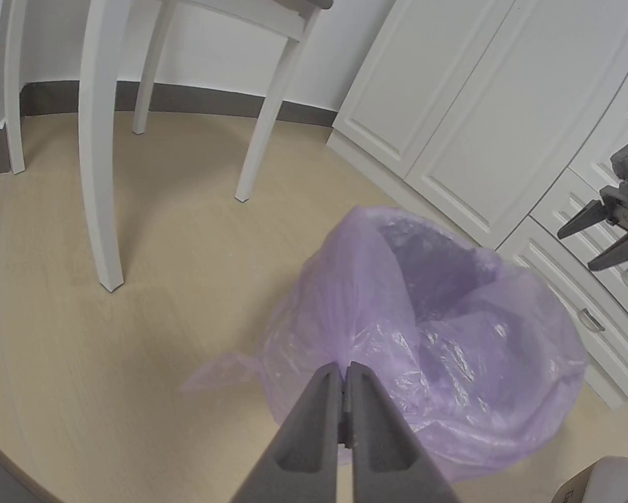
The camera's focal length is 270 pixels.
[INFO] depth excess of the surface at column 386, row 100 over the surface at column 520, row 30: 36.7 cm.
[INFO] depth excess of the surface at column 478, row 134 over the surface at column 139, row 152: 12.2 cm.
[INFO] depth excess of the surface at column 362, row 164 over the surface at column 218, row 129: 19.8 cm.
